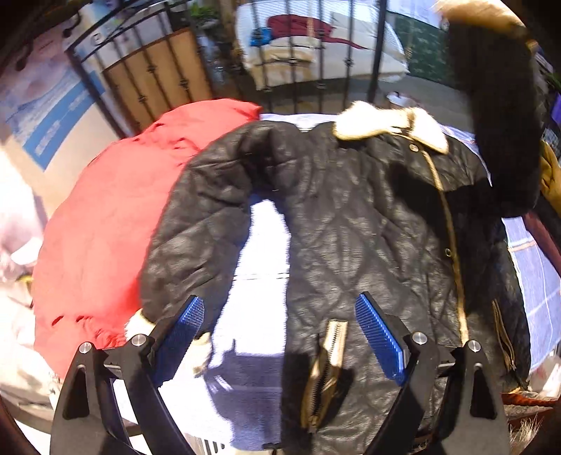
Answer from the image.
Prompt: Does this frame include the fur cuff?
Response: Yes

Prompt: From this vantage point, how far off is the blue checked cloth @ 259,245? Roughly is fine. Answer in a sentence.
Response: That's 319 mm.

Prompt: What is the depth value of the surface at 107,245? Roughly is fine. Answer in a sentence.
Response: Its depth is about 216 mm.

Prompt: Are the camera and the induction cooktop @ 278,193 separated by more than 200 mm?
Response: I can't spot any induction cooktop.

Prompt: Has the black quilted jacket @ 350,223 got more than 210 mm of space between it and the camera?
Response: Yes

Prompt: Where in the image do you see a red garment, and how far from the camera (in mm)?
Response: 105,237, 219 mm

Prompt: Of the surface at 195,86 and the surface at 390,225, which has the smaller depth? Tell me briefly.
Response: Going with the surface at 390,225.

